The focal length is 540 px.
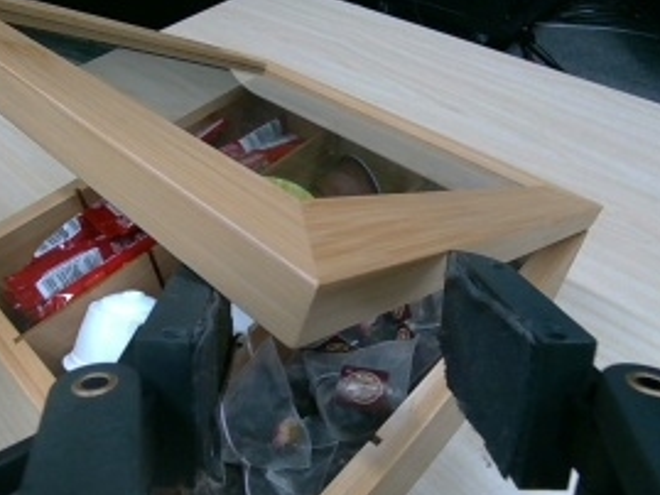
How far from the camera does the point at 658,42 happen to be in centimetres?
179.9

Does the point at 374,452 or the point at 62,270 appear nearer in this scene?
the point at 374,452

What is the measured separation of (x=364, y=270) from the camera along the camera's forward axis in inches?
3.44

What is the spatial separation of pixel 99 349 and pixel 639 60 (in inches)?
76.73

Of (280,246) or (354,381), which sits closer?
(280,246)

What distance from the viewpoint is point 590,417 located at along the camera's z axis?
70mm

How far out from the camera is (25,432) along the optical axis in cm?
26.6

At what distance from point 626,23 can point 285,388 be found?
211.5cm

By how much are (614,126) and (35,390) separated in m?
0.453

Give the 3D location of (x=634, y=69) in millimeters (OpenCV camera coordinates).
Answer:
(920, -540, 1688)

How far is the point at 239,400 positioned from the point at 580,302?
0.215 m

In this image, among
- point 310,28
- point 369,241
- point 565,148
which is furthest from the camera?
point 310,28

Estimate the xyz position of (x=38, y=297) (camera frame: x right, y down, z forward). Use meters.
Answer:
(-0.135, 0.023, 0.237)

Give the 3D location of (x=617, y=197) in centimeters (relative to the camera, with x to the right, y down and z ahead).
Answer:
(20.0, -3.5, 38.8)

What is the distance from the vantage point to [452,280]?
0.300 feet

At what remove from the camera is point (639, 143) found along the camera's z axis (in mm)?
431

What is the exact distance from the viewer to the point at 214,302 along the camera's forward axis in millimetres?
82

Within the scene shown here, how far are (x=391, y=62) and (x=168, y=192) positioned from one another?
472 mm

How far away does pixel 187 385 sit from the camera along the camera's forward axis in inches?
2.67

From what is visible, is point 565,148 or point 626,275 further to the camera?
point 565,148

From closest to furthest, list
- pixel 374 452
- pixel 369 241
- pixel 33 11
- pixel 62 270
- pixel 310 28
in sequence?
pixel 369 241 < pixel 374 452 < pixel 33 11 < pixel 62 270 < pixel 310 28

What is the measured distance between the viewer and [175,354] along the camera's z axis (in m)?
0.067

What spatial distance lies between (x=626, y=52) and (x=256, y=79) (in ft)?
5.930
